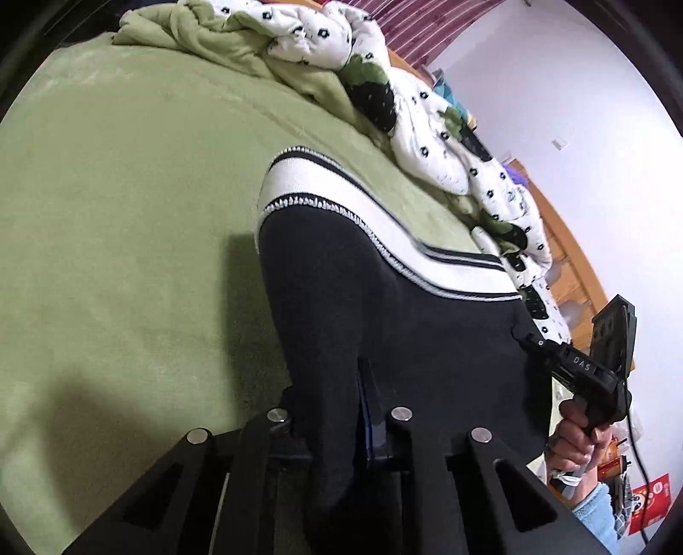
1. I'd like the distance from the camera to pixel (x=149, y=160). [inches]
6.1 inches
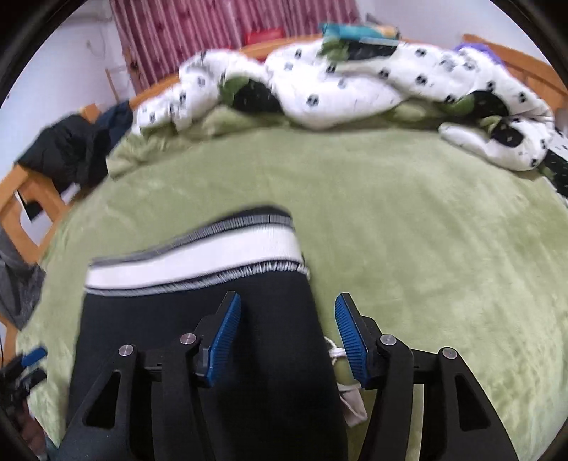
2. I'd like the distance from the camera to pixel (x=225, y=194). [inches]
13.0 inches
